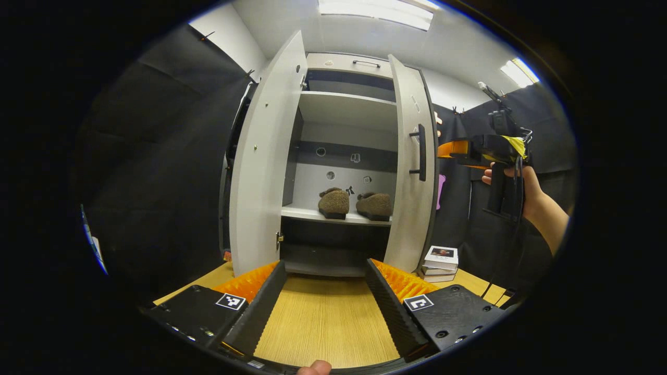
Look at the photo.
Could you estimate how far the shoe cabinet seen at (346, 67) is from the camera?
51.2 cm
depth from camera for the point at (387, 135)
74.1 cm
Measured from the camera, is the point at (355, 116) farther than the point at (456, 120)? (Y/N)
N
what depth is the point at (209, 105) at
65.5 cm
I'm wondering how far the shoe cabinet seen at (346, 67) is from the point at (387, 135).
41.1 cm
Depth estimate for the point at (285, 199), please.
62.2 cm
Let me know the depth of the point at (374, 91).
63.4 cm
